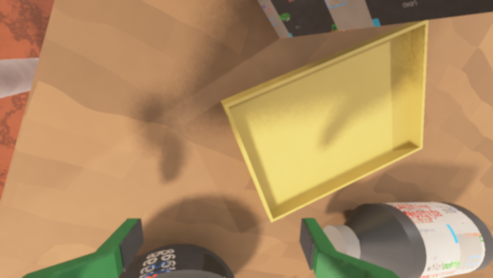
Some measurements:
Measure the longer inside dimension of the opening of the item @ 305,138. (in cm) 14 centimetres
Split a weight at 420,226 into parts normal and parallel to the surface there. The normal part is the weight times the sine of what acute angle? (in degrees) 26°
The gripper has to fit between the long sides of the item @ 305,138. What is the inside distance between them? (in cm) 10 centimetres
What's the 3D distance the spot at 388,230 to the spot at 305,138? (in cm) 10 centimetres
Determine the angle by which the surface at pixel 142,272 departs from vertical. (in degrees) 2°
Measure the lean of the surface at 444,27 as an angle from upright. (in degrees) 90°
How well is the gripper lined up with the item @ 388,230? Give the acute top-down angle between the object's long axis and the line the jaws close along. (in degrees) 10°
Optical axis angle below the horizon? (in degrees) 63°
